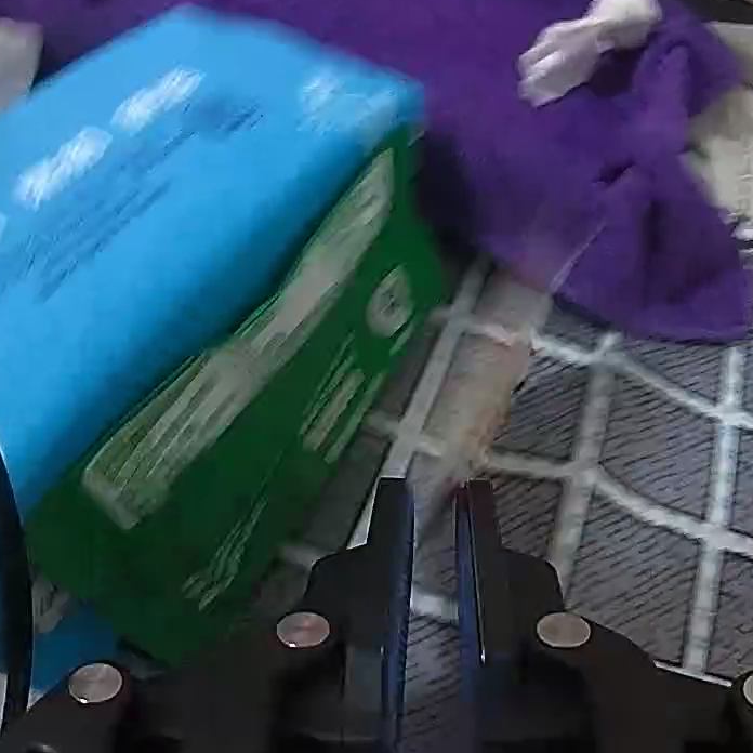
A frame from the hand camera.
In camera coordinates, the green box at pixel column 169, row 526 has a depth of 4.2 in.
